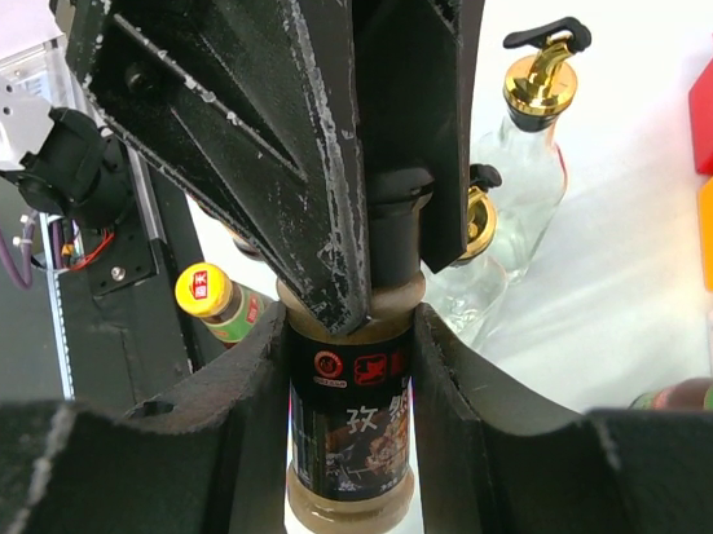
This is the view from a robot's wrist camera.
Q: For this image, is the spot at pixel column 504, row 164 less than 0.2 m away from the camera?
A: nope
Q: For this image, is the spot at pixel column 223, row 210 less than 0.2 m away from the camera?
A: yep
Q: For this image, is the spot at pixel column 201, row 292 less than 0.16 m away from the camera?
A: nope
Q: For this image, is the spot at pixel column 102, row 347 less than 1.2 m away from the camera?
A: yep
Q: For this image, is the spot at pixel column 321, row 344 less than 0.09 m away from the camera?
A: nope
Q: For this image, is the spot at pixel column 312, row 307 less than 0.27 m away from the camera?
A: yep
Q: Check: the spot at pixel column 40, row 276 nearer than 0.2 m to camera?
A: nope
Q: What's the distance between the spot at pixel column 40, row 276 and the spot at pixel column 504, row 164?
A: 0.505 m
